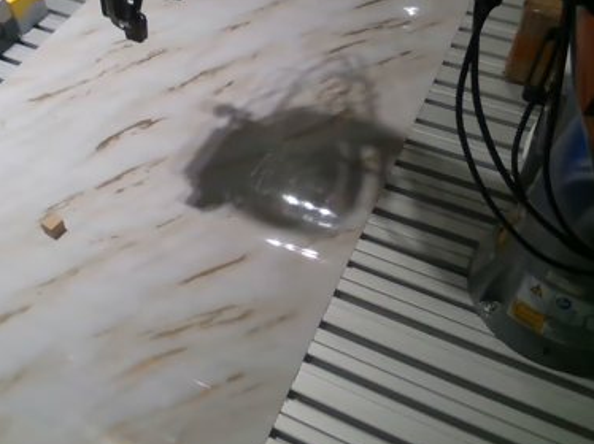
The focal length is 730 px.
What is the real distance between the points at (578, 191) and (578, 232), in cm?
3.8
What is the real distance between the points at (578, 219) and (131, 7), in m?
0.49
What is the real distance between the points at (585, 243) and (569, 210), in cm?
3.3
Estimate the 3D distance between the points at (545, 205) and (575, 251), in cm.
4.9
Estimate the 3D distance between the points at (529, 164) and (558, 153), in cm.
3.5
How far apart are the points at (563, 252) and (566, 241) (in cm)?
1.3
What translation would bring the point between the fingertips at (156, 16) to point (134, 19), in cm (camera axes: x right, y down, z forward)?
-1.7, 1.4, -5.3
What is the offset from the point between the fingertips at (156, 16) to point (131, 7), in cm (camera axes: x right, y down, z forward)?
-1.8, 0.4, -7.0
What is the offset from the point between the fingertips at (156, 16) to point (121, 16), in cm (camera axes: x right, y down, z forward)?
-2.6, 1.7, -8.4
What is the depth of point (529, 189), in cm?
70.8
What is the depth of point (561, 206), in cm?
67.7
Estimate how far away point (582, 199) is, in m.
0.67
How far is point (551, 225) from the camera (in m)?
0.68
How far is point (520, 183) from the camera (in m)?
0.73
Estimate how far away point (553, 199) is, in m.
0.68
